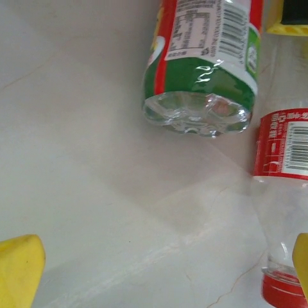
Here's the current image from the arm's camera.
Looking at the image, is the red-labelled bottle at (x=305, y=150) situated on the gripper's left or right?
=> right
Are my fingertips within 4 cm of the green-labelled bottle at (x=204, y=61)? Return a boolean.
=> false
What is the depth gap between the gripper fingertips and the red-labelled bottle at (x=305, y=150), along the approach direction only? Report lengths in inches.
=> 2.9 in
